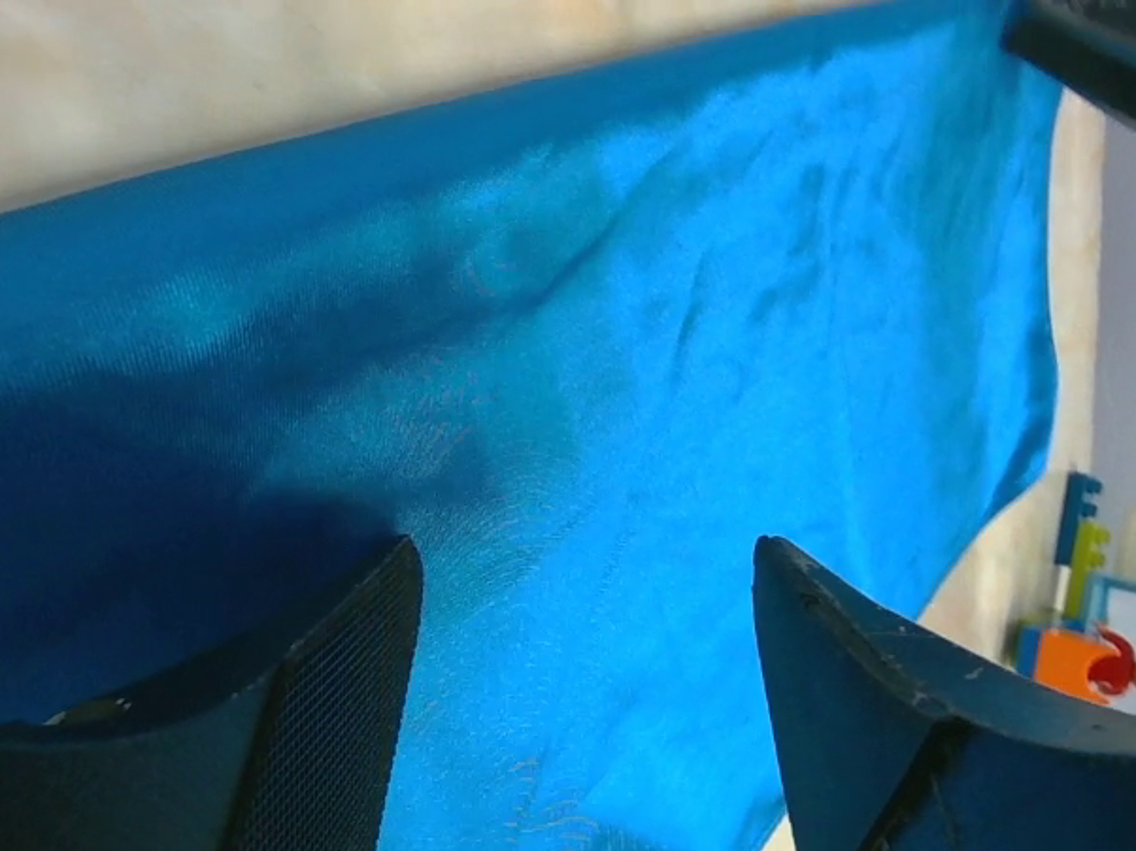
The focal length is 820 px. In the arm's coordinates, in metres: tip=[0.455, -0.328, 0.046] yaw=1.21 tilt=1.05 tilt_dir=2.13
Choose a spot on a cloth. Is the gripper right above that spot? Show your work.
Cloth: pixel (595, 321)
Where the gripper would land: (492, 538)
Gap right in the picture ≈ 0.028 m
Gap up in the picture ≈ 0.045 m
Picture right, in the arm's axes = (cos(yaw), sin(yaw)) = (cos(1.21), sin(1.21)) = (0.353, 0.936)
Picture up, in the arm's axes = (-sin(yaw), cos(yaw)) = (-0.936, 0.353)
Move = gap right × picture right + gap up × picture up = 0.028 × (0.353, 0.936) + 0.045 × (-0.936, 0.353) = (-0.032, 0.042) m
Target = tip + move = (0.455, -0.328) + (-0.032, 0.042) = (0.423, -0.286) m
Distance to move = √((-0.032)² + 0.042²) = 0.053 m
Lined up (within 0.02 m)? 0.053 ≥ 0.02, so no
